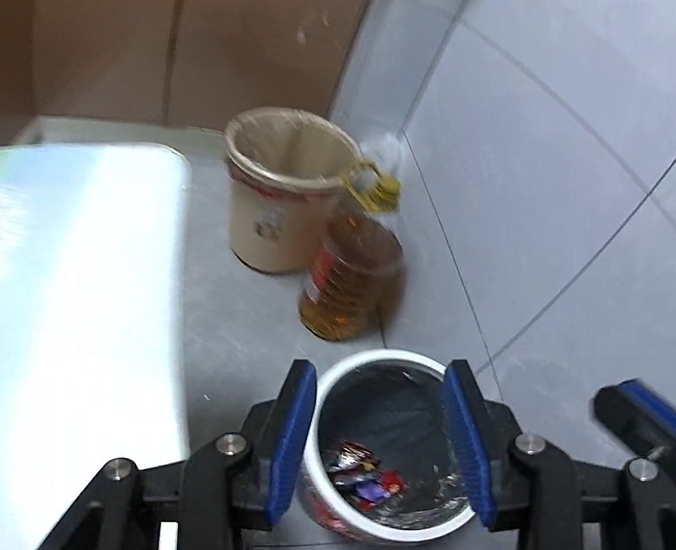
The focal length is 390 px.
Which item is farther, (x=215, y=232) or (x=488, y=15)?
(x=215, y=232)

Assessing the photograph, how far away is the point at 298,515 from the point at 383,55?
2.876 feet

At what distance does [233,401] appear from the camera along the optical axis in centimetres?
65.6

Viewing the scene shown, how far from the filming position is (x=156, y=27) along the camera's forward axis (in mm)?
747

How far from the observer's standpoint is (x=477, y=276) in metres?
0.54

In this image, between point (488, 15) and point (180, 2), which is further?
point (180, 2)

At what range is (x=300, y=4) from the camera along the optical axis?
2.479ft

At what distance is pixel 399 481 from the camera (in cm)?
52.5

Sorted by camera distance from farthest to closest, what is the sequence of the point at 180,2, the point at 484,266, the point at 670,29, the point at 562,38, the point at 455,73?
the point at 180,2 → the point at 455,73 → the point at 484,266 → the point at 562,38 → the point at 670,29

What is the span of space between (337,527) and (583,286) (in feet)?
1.19

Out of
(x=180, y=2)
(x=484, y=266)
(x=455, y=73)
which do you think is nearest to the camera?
(x=484, y=266)

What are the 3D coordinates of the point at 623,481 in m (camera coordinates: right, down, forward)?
(0.058, 0.044, 0.057)

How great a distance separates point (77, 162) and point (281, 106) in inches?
30.53

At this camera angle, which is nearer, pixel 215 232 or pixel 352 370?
pixel 352 370

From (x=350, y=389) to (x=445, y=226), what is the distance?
12.52 inches

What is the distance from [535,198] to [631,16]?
0.26 metres

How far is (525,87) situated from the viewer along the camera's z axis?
0.45 m

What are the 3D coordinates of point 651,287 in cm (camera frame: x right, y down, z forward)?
(27.4, 1.3, 26.5)

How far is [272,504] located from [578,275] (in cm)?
39.3

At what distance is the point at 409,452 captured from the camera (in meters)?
0.55

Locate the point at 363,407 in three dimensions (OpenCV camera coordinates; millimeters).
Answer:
(34, 193, 547)

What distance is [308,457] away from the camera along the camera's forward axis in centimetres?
38.0

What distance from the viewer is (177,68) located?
84.4cm
